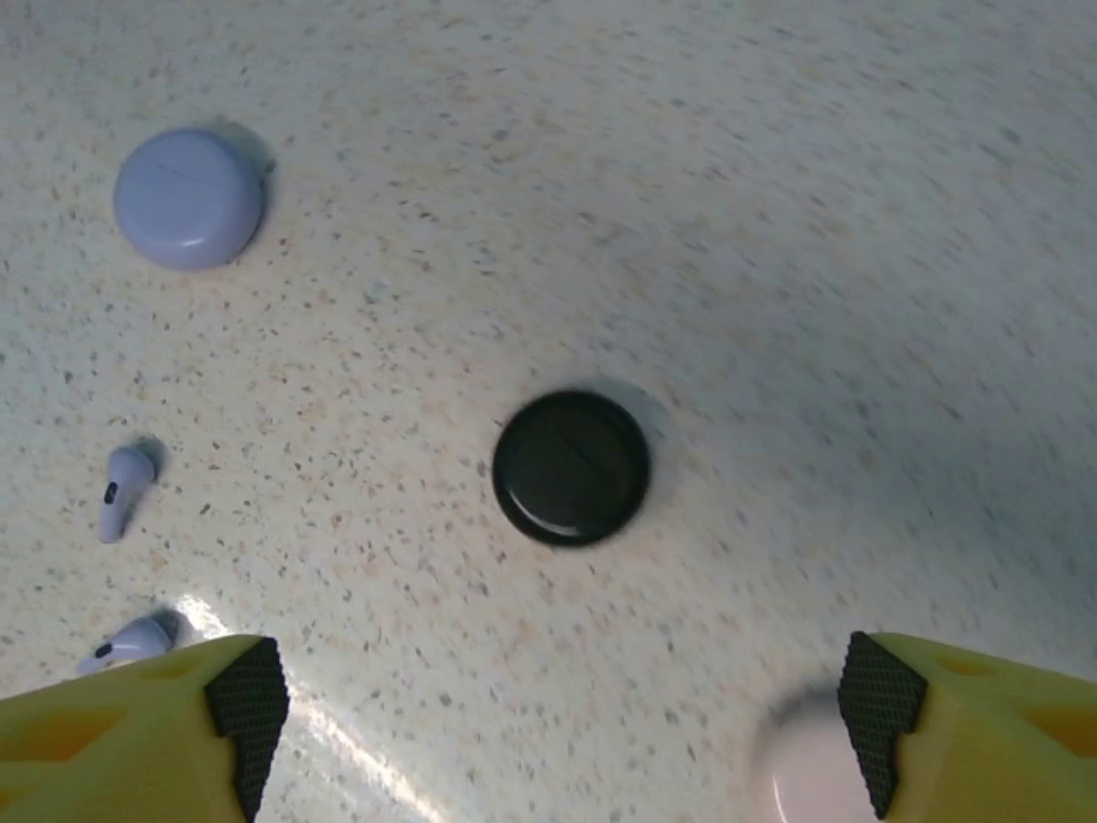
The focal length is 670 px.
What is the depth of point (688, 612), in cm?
21.0
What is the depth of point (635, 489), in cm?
20.0
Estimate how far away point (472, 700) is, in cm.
21.2
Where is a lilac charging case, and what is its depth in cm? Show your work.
Pixel: (189, 192)
Edge pixels: (126, 159), (248, 240)
Apparent size = √((248 - 126)² + (240 - 159)²) = 146 px
Real size ≈ 5.0 cm
Depth = focal length × real size / apparent size = 670 × 5.0 / 146 = 22.9 cm
